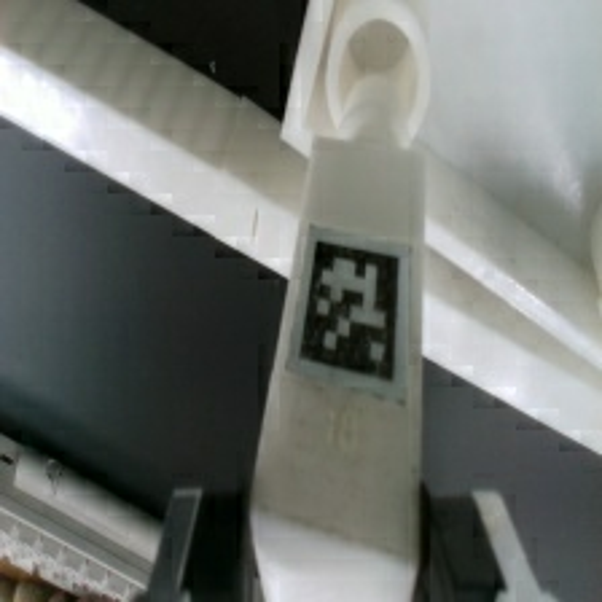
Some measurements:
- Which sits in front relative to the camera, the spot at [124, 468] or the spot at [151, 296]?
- The spot at [151, 296]
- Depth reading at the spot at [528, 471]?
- Roughly 25.2 cm
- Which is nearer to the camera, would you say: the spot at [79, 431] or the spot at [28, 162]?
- The spot at [28, 162]
